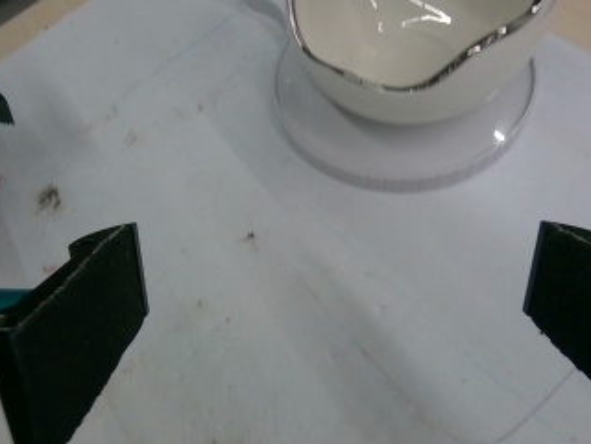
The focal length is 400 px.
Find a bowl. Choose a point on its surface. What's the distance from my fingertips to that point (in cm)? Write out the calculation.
Where the fingertips would meet: pixel (322, 245), depth ≈ 11.2 cm
Bowl: pixel (410, 60), depth ≈ 26.5 cm
Forward = object depth - fingertip depth = 26.5 - 11.2 = 15.3 cm
Right of the fingertips ≈ 7.1 cm
Down from the fingertips ≈ -11.3 cm
Straight-line distance = √(forward² + right² + down²) = √(15.3² + 7.1² + (-11.3)²) = 20.3 cm
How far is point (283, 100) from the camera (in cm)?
27.1
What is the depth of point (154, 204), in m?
0.27
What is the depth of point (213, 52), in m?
0.32
